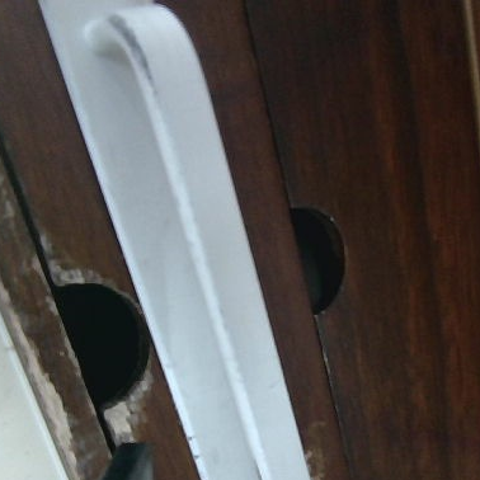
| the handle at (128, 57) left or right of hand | left |
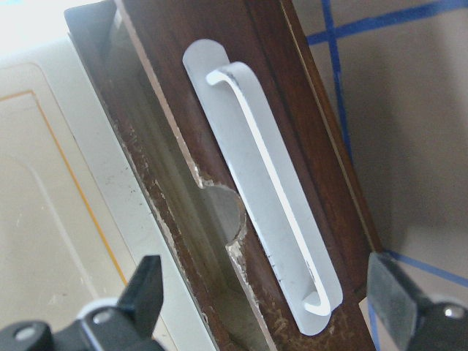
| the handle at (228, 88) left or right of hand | left |
